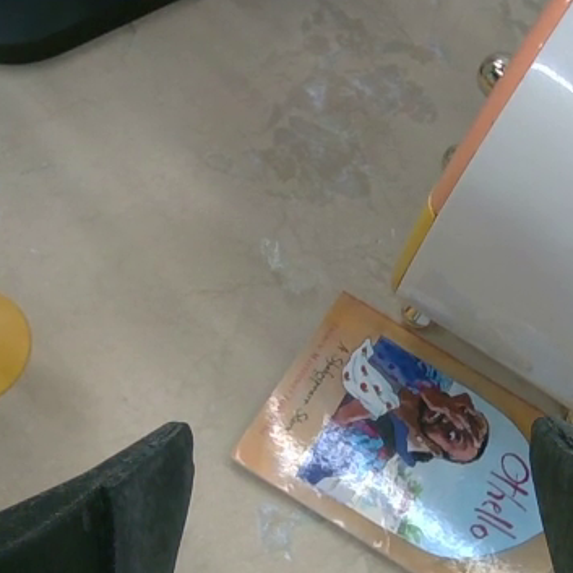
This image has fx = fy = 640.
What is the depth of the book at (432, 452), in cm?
40.4
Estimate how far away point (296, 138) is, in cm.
45.2
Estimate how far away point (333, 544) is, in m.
0.38
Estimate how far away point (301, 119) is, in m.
0.46
